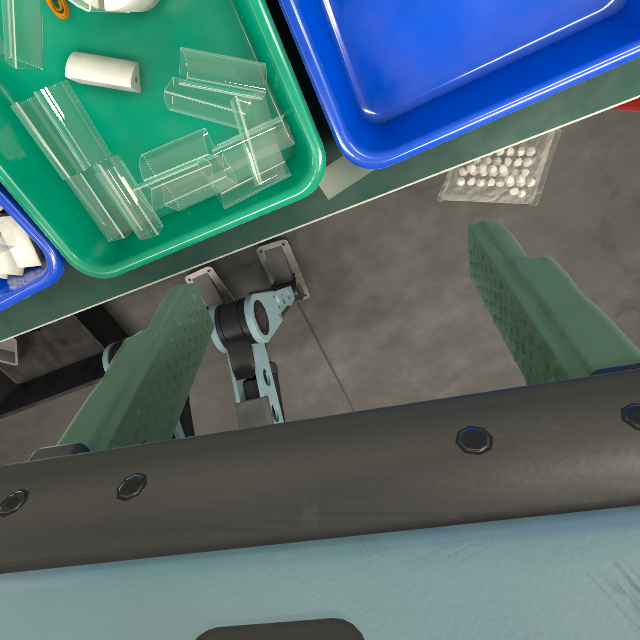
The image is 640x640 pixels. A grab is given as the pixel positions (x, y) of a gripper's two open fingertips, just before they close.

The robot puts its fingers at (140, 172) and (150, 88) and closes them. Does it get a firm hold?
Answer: No

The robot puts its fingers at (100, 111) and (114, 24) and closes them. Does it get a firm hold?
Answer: Yes

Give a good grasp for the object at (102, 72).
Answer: [[105, 35], [106, 100]]

